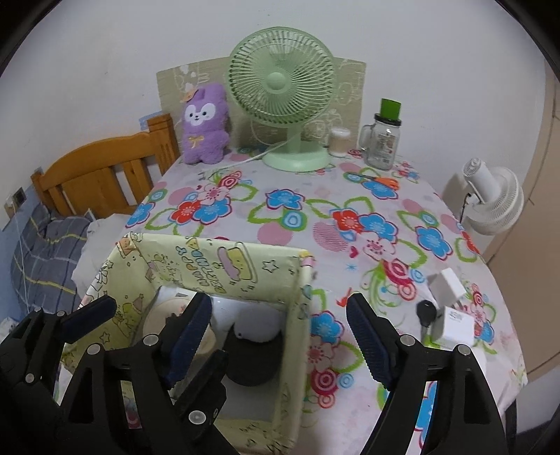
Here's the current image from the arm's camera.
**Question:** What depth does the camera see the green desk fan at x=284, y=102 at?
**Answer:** 335 mm

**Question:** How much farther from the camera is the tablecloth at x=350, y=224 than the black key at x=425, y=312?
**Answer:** 126 mm

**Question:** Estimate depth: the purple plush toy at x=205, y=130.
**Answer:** 464 mm

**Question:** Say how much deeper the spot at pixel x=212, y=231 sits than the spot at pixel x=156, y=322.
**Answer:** 154 mm

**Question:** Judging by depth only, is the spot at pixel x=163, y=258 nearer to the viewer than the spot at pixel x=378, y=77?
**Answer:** yes

